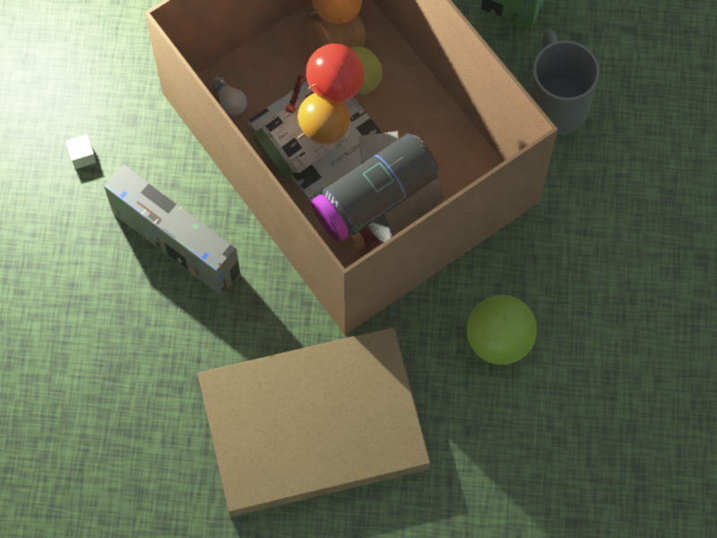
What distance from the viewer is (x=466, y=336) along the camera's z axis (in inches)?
88.31

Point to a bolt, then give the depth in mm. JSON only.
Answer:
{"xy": [295, 95], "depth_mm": 2240}

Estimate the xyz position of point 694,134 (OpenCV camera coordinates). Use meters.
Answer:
(0.426, -0.170, 2.336)

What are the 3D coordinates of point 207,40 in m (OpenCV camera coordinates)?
(-0.189, -0.285, 2.301)

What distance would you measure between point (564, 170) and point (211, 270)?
1.543ft

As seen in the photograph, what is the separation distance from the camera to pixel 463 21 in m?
2.15

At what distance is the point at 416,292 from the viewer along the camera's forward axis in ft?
7.42

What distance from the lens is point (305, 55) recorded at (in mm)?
2370

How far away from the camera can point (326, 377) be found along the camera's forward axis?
7.198ft

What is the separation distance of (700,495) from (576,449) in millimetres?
154

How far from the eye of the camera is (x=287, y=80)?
92.82 inches

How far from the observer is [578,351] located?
88.08 inches

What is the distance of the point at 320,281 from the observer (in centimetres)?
217.7

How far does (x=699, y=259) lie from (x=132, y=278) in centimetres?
70.2

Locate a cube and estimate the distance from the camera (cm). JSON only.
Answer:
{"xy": [81, 151], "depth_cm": 229.5}

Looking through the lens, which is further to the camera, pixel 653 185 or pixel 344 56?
pixel 653 185

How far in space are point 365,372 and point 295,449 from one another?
12.5cm
